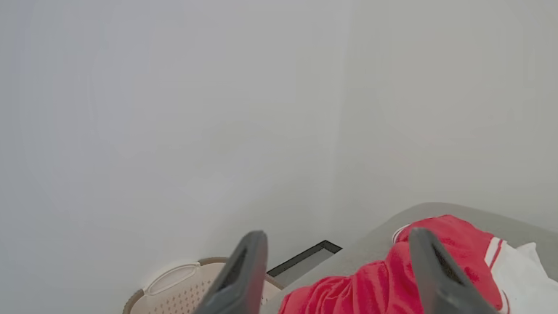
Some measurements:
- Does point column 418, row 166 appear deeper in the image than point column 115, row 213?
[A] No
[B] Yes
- B
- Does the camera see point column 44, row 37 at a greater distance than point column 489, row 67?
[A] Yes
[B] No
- B
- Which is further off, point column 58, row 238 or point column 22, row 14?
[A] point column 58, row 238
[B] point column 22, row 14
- A
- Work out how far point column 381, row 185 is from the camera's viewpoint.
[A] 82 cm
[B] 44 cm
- A
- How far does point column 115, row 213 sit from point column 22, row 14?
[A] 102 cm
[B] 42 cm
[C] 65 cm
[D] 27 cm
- D
